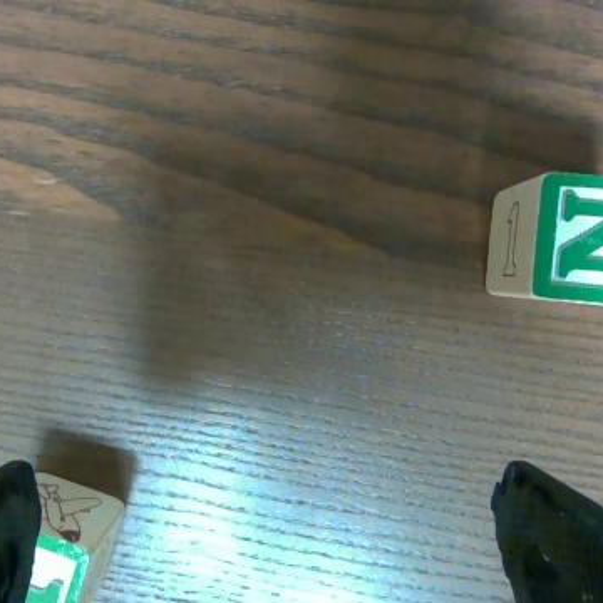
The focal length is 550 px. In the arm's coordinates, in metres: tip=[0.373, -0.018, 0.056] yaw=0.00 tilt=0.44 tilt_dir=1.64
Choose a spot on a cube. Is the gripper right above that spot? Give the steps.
Cube: pixel (580, 225)
Spot straight below the gripper: (266, 414)
Offset right in the picture: about 0.072 m
Offset up in the picture: about 0.052 m
Picture right, in the arm's axes = (cos(yaw), sin(yaw)) = (cos(0.00), sin(0.00)) = (1.000, 0.000)
Picture up, in the arm's axes = (-sin(yaw), cos(yaw)) = (0.000, 1.000)
Move = offset right * picture right + offset up * picture up = 0.072 * (1.000, 0.000) + 0.052 * (0.000, 1.000) = (0.072, 0.052) m
New position = tip + move = (0.373, -0.018) + (0.072, 0.052) = (0.445, 0.034) m
Distance to move = sqrt(0.072^2 + 0.052^2) = 0.089 m
Lined up (within 0.02 m)? 0.089 >= 0.02, so no
